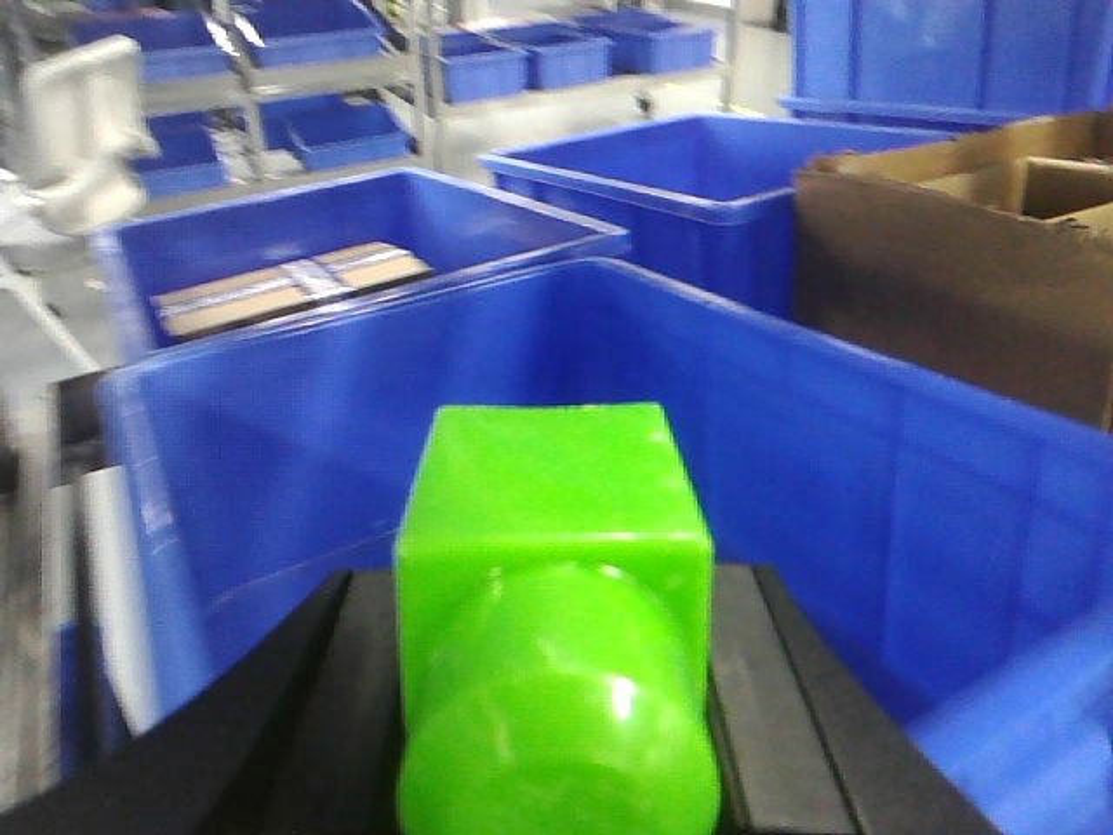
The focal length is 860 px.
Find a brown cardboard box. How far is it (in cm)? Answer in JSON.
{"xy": [976, 260], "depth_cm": 53.5}
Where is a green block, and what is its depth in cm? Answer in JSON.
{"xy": [552, 505], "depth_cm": 9.0}
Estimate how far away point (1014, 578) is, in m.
0.358
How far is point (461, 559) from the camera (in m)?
0.083
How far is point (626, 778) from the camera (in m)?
0.072
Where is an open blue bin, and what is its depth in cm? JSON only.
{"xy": [906, 505], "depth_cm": 40.1}
